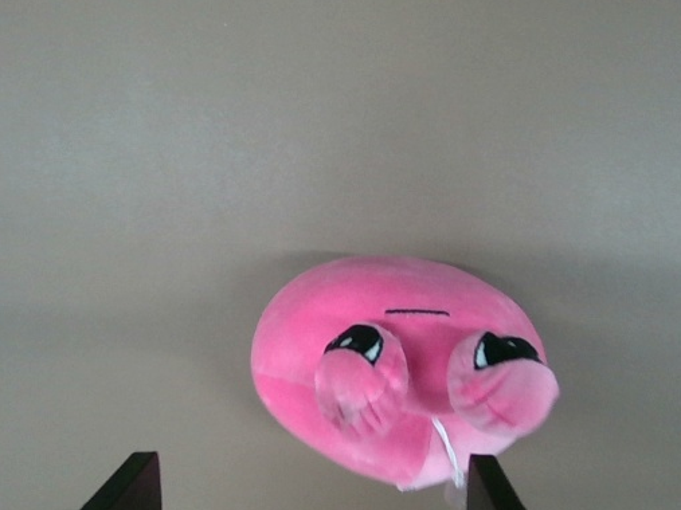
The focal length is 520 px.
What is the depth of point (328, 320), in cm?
29.1
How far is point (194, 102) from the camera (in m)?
0.39
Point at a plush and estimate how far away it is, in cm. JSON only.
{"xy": [400, 365], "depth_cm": 24.0}
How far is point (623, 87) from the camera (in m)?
0.39
